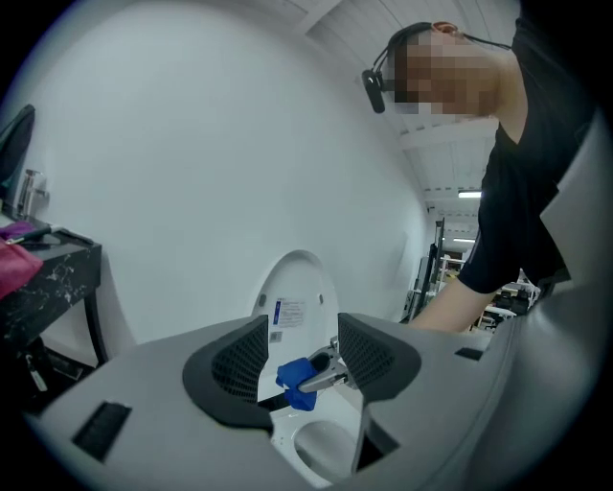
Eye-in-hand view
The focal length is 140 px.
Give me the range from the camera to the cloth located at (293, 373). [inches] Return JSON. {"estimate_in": 10.4}
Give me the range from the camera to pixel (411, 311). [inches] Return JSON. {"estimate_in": 86.2}
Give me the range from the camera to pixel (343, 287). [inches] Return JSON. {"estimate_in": 31.0}
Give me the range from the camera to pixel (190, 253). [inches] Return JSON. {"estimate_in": 13.5}
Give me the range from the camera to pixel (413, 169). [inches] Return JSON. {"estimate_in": 70.9}
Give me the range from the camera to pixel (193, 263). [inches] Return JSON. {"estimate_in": 13.7}
